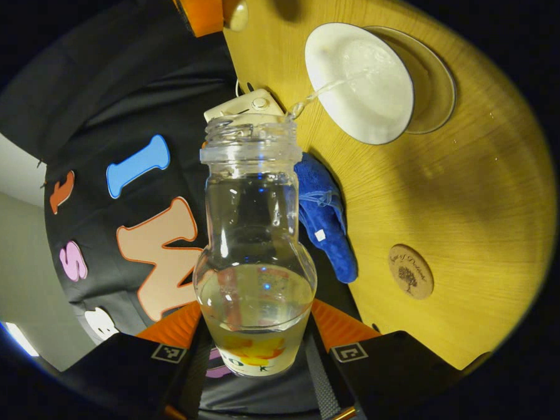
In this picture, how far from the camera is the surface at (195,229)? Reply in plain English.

Close to 19.0 inches.

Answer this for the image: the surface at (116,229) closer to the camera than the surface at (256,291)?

no

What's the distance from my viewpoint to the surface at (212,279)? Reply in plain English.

Depth: 3.2 inches.

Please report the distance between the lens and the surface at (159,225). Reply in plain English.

Depth: 18.6 inches.

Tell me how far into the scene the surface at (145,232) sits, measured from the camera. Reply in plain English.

Approximately 18.2 inches.

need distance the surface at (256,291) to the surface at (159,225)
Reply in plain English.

~19.8 inches

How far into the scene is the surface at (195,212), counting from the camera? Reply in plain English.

I'd say 19.4 inches.

